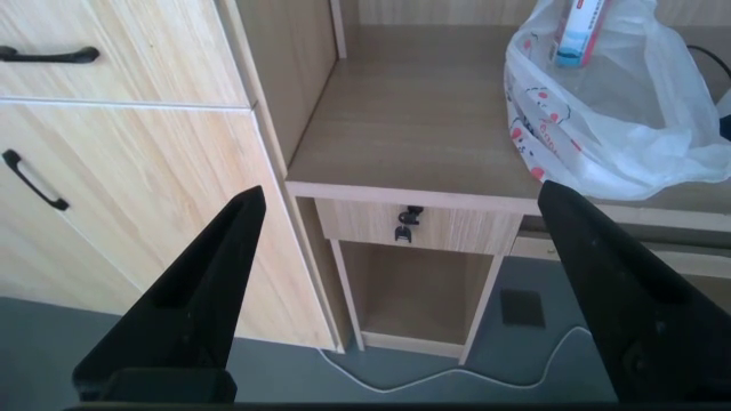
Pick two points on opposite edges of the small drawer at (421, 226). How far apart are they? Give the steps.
Physical size ≈ 25.7 cm
Opposite edges: (319, 218), (515, 235)
Size in the image = √((515 - 319)² + (235 - 218)²) = 197 px
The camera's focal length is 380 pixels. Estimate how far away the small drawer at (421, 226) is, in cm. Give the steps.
Distance from the camera = focal length · physical size / size in the image = 380 · 25.7 / 197 = 49.6 cm
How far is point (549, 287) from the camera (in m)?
0.984
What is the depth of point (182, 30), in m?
0.324
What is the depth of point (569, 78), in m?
0.507
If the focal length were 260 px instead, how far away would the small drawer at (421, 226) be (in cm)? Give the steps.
Distance from the camera = focal length · physical size / size in the image = 260 · 25.7 / 197 = 33.9 cm
